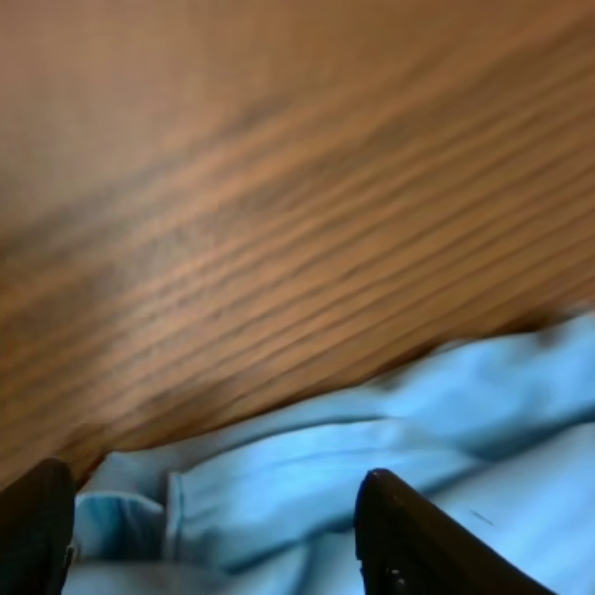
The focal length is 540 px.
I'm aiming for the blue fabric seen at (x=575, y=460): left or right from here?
right
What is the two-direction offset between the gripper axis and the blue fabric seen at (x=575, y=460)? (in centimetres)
right 14.5 cm / down 8.2 cm
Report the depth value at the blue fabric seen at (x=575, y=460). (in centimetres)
about 21.6 cm
